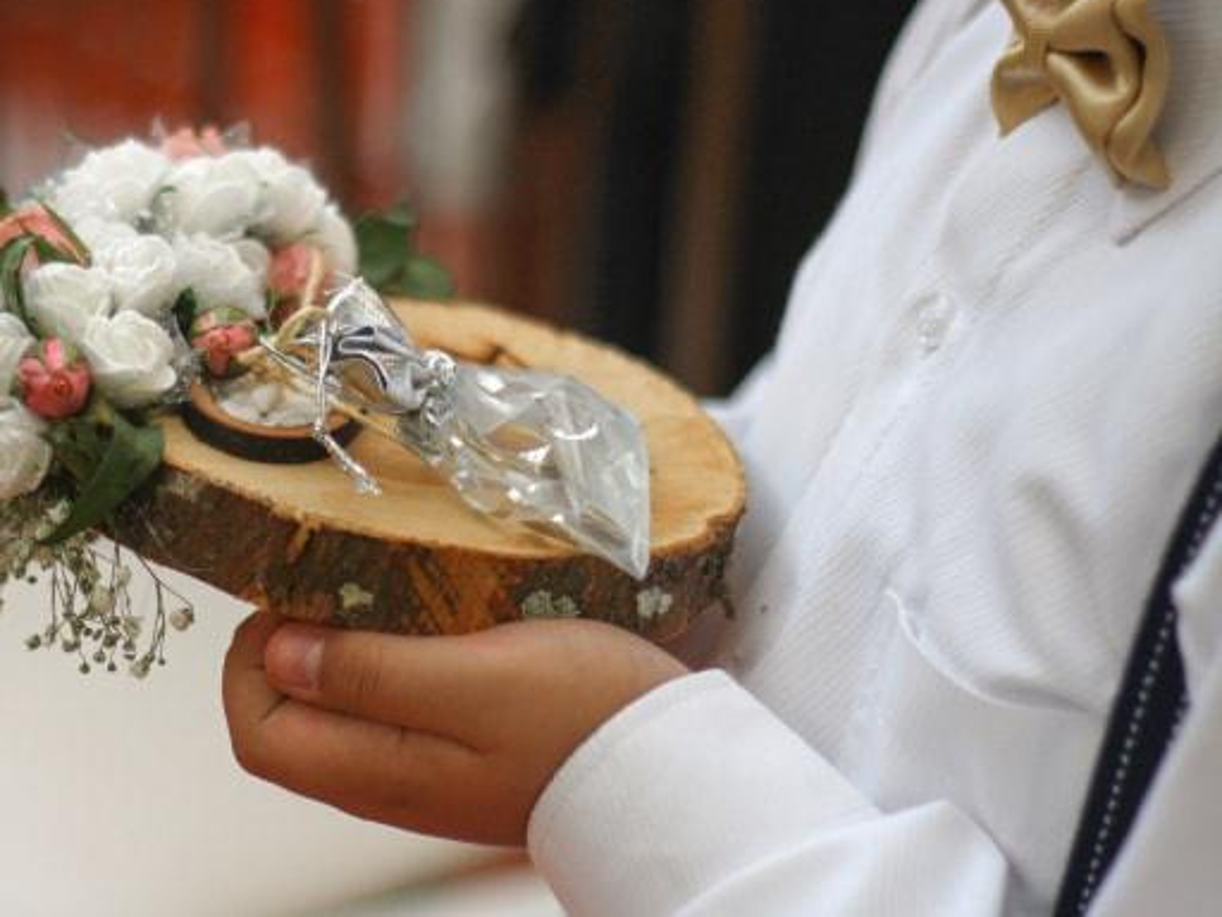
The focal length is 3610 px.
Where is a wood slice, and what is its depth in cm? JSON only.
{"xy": [433, 526], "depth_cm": 100.2}
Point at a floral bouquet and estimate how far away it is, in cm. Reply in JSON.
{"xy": [120, 359], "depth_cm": 100.8}
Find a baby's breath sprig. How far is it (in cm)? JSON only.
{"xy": [65, 574], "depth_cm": 102.6}
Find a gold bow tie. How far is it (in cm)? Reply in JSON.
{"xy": [1082, 44], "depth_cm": 98.5}
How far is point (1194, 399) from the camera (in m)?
0.924
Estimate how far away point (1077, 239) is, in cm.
99.7
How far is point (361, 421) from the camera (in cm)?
103.5
